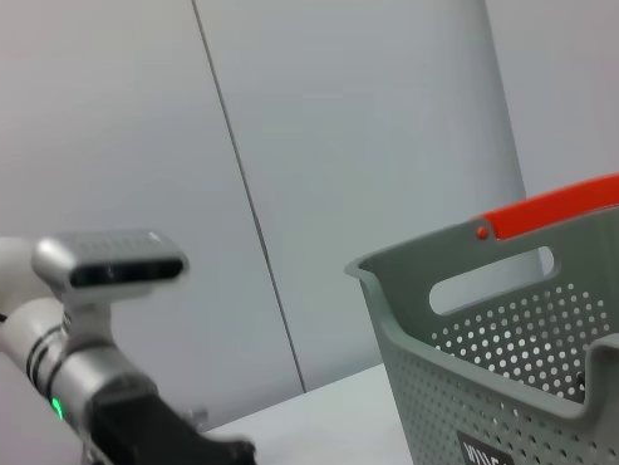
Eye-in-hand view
Question: In terms of depth, which comes first from the camera: point (406, 314) or the bin at (555, 414)?
Answer: The bin at (555, 414).

Question: How much distance separates the camera from point (592, 167)? Round it.
Answer: Approx. 83 cm.

Question: How far does the camera sit from point (146, 388)? Round it.
Answer: Approx. 53 cm.

Question: Q: distance between the bin at (555, 414) and point (146, 388)? Round it.
Answer: Approx. 30 cm.

Question: Could you tell me how far apart point (314, 270) and point (489, 197) really are? Round it.
Answer: Approx. 25 cm.

Question: Which is closer to where the photo was taken from, point (114, 290) or point (489, 197)?
Answer: Point (114, 290).

